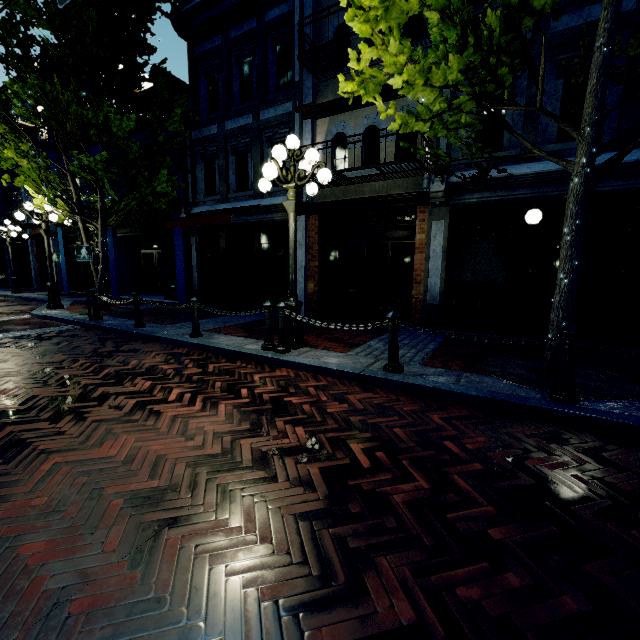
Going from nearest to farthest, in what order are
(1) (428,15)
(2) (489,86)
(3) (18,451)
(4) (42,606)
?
(4) (42,606) < (3) (18,451) < (1) (428,15) < (2) (489,86)

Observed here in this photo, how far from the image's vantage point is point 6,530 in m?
1.94

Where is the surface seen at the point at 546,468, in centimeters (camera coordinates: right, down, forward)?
(186, 122, 262)

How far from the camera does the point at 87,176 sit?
28.0ft

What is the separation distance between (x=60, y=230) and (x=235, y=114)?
1322 centimetres

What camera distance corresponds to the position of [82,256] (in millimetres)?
8250

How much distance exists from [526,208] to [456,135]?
2962 mm

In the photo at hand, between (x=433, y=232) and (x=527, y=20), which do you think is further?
(x=433, y=232)

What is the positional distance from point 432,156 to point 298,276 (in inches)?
201

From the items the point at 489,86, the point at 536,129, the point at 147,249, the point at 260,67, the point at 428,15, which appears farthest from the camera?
the point at 147,249

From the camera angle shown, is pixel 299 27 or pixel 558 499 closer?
pixel 558 499

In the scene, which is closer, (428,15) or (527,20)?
(527,20)

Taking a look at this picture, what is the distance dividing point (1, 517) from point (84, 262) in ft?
26.1

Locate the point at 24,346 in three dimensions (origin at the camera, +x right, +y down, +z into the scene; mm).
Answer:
(-5894, 529, 6383)

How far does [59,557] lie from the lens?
1.77 meters

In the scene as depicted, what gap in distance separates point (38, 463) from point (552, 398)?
200 inches

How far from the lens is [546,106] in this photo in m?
6.78

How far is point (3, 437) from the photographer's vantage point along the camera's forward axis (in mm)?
2996

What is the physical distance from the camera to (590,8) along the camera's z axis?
20.2 ft

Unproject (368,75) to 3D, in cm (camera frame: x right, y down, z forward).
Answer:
(65, -325, 426)

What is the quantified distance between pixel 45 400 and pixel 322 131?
371 inches

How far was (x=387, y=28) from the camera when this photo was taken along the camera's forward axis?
3.52 m

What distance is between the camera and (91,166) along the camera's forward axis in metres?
8.23
